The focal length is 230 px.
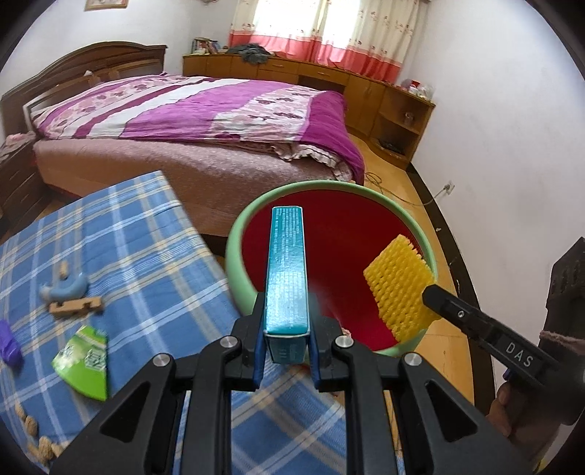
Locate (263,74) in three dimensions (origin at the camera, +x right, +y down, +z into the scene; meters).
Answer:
(-0.343, -2.129, 2.273)

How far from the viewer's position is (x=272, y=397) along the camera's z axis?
143 millimetres

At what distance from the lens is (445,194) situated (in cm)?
133.6

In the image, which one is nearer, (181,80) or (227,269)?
(227,269)

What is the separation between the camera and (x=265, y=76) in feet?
7.502

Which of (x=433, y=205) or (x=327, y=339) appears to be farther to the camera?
(x=433, y=205)

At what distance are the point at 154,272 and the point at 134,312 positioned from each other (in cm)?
5.0

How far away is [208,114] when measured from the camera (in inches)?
25.06

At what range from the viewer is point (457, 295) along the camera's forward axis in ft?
3.298

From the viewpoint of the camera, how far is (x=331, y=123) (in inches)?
30.28

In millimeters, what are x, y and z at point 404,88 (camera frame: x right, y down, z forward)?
(1325, -1774, 1911)

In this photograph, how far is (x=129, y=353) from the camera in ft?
0.449

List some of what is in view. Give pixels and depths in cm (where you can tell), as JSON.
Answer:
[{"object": "blue checked tablecloth", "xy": [128, 234], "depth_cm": 22.5}, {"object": "green wrapper", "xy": [84, 359]}, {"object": "bed", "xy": [205, 113], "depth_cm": 64.4}, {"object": "teal box", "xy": [286, 270], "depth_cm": 11.4}]

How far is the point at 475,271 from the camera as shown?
92.4 cm

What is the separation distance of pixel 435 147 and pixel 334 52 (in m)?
1.972

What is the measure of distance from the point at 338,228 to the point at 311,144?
0.341 meters

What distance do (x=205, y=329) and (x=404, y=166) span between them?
2438 mm

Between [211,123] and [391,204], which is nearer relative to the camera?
[391,204]
